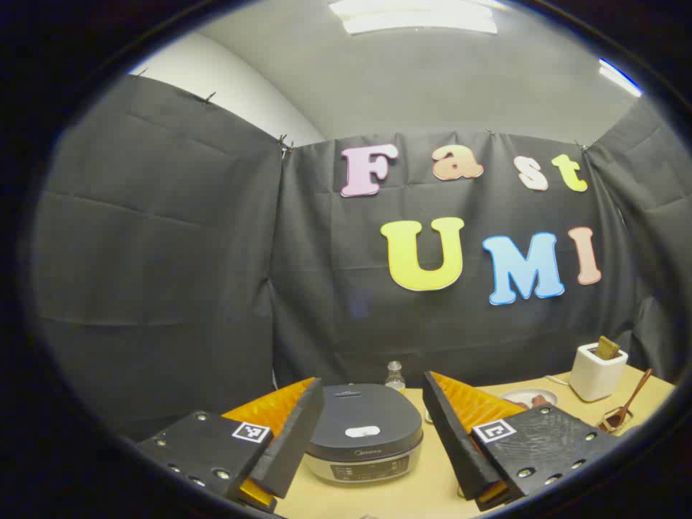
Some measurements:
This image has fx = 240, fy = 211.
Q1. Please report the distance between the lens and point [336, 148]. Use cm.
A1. Depth: 118.8 centimeters.

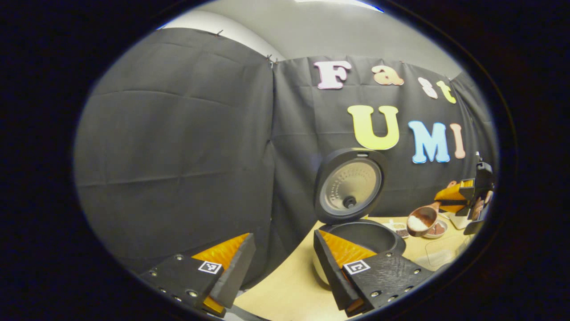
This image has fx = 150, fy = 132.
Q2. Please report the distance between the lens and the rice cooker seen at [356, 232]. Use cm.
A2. Depth: 36.2 centimeters.

